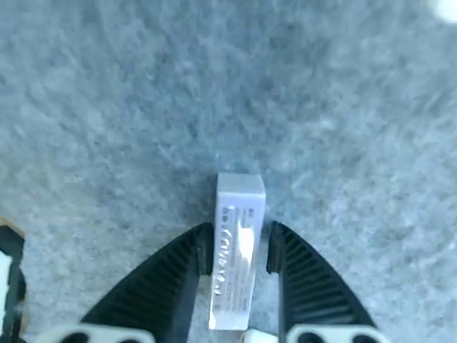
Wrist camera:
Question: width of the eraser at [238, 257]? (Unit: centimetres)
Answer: 1.3 centimetres

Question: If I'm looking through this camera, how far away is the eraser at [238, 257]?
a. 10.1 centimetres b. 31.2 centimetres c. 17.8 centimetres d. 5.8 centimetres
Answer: a

